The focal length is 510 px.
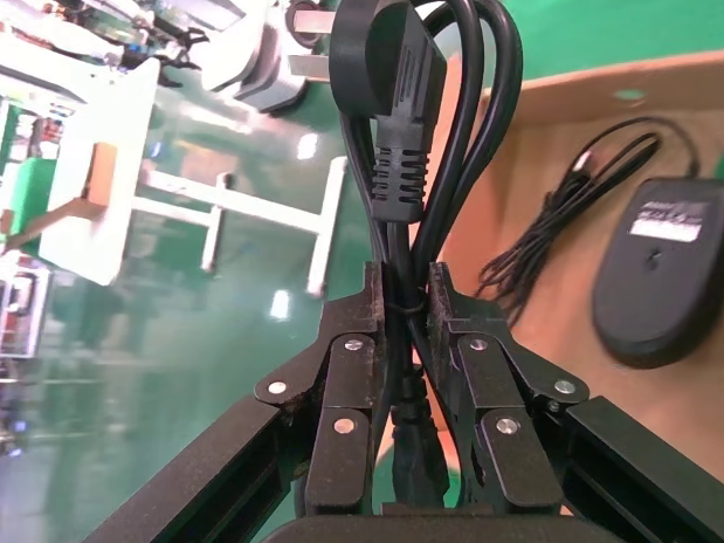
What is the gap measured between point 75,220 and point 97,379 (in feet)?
6.813

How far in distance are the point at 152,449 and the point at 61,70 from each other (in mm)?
2607

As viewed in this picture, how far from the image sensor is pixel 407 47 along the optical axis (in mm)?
136

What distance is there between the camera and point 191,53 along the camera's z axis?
6.856 feet

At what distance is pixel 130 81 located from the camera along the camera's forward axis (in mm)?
1373

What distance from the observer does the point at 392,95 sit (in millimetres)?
138

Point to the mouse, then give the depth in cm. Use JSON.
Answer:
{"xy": [661, 270], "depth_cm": 25.6}

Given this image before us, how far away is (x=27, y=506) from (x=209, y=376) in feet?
8.051

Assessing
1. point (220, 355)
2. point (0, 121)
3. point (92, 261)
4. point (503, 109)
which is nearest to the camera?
point (503, 109)

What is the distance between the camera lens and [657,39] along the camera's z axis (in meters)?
0.291

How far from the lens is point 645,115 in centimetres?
28.6

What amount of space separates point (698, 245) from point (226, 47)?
1.939 m

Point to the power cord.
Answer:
(409,142)

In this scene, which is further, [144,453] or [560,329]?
[144,453]

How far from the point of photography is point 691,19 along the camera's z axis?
278mm

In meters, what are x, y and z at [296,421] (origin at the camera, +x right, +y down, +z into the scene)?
(-0.013, 0.031, 0.105)

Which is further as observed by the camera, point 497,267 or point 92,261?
point 92,261

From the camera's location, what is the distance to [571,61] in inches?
13.05

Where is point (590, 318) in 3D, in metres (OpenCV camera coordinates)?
(0.137, 0.028, 0.300)
